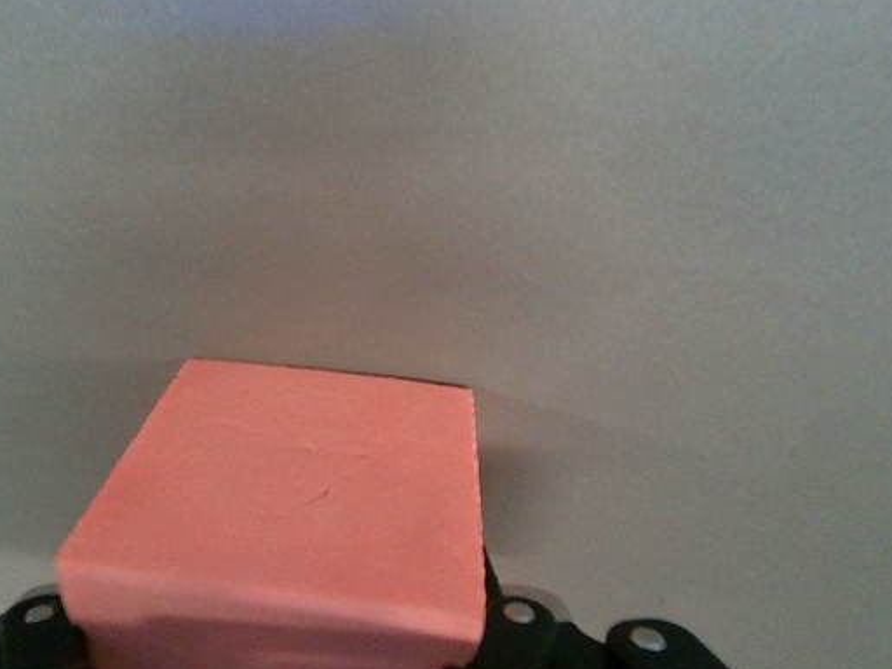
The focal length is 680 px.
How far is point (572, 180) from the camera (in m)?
0.119
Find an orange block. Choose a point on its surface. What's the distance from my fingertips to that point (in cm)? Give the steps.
Where the fingertips would meet: pixel (309, 564), depth ~ 16.4 cm
Orange block: pixel (274, 554), depth ~ 9.7 cm
Forward = object depth - fingertip depth = 9.7 - 16.4 = -6.7 cm
Right of the fingertips ~ -0.1 cm
Down from the fingertips ~ -2.7 cm
Distance = sqrt(forward**2 + right**2 + down**2) = sqrt((-6.7)**2 + (-0.1)**2 + (-2.7)**2) = 7.2 cm
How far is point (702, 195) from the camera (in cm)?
11.7
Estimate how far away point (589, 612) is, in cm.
17.0
